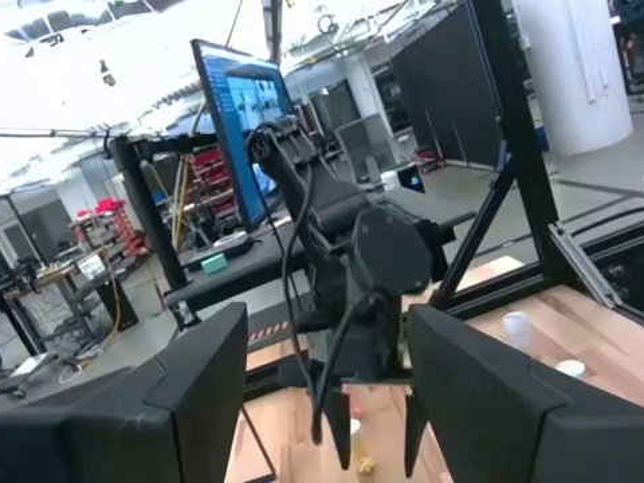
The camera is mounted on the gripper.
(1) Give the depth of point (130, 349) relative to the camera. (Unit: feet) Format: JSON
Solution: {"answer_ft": 11.8}
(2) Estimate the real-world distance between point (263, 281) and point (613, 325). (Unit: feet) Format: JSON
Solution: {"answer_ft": 2.2}
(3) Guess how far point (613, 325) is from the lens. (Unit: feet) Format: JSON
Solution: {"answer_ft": 2.0}
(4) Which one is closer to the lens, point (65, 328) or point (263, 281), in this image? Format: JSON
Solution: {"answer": "point (263, 281)"}
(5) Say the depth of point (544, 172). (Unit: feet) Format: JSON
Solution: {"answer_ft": 2.3}
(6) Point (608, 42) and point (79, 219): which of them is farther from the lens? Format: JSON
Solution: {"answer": "point (79, 219)"}
